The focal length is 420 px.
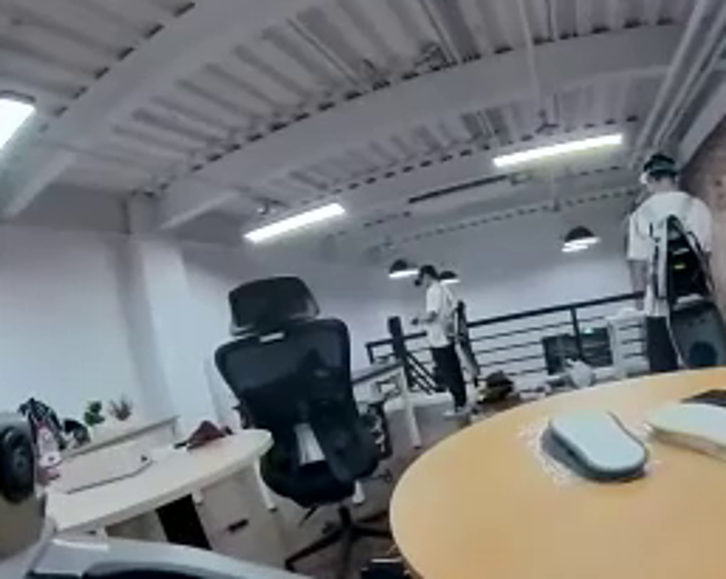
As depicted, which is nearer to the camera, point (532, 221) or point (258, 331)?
point (258, 331)

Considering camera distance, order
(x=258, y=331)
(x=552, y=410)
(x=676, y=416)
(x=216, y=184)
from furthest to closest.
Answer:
(x=216, y=184) > (x=258, y=331) > (x=552, y=410) > (x=676, y=416)

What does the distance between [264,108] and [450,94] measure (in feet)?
5.006

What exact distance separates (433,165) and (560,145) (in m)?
1.828

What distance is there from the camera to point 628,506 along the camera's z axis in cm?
35.4

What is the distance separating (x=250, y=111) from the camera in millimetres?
3726

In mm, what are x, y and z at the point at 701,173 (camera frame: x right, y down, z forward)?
(3305, -1389, 3494)

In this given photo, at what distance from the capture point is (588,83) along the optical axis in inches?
116.07

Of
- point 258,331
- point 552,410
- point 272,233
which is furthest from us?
point 272,233

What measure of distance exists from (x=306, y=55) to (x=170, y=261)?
9.203 feet

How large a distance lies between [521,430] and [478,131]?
4246mm

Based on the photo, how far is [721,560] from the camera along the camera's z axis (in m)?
0.212

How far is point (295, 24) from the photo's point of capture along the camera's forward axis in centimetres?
269.7

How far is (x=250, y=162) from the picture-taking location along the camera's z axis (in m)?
4.250

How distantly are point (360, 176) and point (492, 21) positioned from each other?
2.754 meters

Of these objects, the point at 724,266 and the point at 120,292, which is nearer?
the point at 724,266

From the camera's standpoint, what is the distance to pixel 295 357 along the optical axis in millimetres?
1670

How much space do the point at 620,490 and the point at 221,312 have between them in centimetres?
538.5

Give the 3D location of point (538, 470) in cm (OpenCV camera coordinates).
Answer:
(24.3, 25.9, 53.9)

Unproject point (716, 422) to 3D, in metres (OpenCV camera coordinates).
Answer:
(0.474, 0.168, 0.427)

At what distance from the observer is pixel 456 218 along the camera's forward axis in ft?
17.837

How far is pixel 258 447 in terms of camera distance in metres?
1.354
